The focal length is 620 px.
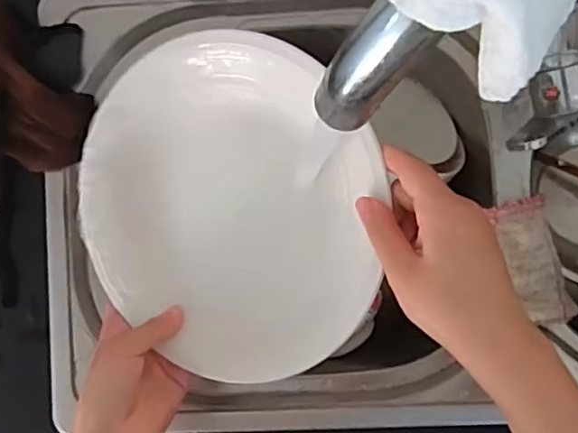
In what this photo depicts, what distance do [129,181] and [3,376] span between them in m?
0.233

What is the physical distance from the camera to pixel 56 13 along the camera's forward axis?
52.4 cm

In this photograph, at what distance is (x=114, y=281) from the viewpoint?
46.1 cm

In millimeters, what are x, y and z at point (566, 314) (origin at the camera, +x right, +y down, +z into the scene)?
(225, 79, 496)

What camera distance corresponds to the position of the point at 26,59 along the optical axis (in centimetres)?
49.9

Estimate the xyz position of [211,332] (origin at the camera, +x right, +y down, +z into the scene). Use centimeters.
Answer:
(-5.4, 8.2, 43.9)

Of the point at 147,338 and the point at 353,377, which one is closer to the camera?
the point at 147,338

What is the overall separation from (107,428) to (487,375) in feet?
0.793

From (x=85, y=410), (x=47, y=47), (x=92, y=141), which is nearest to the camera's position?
(x=85, y=410)

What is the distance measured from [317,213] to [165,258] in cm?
12.4

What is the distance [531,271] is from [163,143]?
1.005 ft

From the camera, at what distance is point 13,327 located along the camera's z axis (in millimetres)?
544

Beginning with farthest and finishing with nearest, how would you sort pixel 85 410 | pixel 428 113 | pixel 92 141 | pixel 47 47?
pixel 428 113
pixel 47 47
pixel 92 141
pixel 85 410

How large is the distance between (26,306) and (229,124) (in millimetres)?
263

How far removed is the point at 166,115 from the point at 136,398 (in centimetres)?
19.3

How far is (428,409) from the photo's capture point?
498 mm

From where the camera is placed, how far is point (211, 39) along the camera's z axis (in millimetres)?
412

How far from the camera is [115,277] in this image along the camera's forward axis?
0.462 meters

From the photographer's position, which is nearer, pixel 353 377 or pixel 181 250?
pixel 181 250

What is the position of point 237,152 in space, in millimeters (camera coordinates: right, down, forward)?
(-35, -45, 429)

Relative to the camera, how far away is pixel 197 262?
17.68 inches

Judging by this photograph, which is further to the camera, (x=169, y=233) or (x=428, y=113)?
(x=428, y=113)

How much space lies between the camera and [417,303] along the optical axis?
0.325 meters
